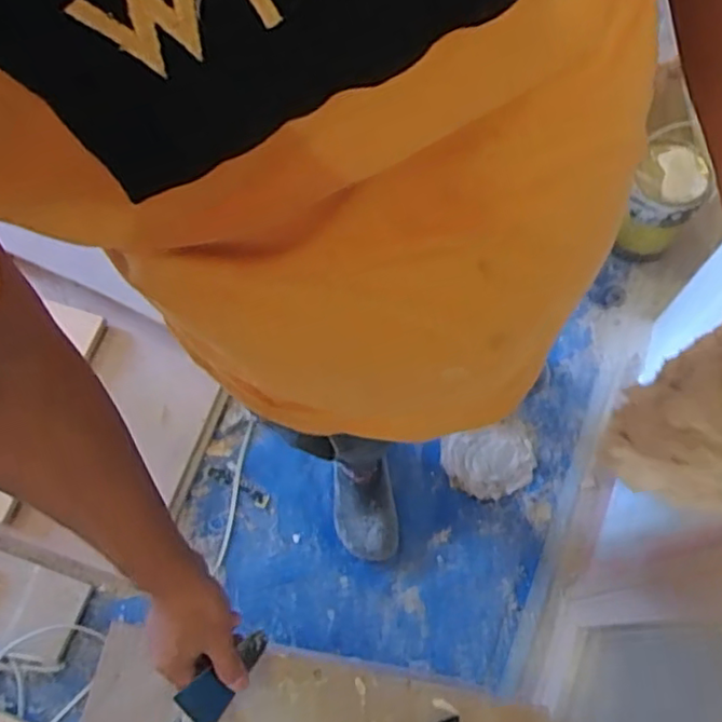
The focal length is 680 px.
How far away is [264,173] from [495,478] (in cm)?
117.8

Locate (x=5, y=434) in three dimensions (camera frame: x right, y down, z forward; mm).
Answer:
(-204, 43, 389)

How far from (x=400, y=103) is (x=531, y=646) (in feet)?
3.96

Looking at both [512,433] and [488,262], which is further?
[512,433]

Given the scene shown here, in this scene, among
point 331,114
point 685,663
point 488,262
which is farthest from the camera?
point 685,663

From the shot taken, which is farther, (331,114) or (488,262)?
(488,262)

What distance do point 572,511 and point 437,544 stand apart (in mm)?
271

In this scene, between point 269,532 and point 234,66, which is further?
point 269,532

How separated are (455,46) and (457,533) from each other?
1197 mm

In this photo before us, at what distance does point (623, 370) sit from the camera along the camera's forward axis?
4.622 ft

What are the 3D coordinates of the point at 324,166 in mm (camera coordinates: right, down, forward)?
(-12, -62, 226)

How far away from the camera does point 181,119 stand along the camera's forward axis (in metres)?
0.20

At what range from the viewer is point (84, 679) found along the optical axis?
128.3 cm

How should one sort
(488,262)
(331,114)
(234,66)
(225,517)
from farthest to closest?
(225,517) > (488,262) > (331,114) > (234,66)

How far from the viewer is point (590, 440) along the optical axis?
1.35 metres

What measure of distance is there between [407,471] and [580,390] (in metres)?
0.40

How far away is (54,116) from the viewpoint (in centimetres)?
18.9

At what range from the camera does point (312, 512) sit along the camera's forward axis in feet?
4.37

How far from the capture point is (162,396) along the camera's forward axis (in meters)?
1.34

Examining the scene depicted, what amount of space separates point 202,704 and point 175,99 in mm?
555

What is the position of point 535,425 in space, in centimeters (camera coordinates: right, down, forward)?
(35.8, 13.5, 137.0)

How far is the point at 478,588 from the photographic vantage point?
1.27 m

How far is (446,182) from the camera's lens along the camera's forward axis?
0.26 meters
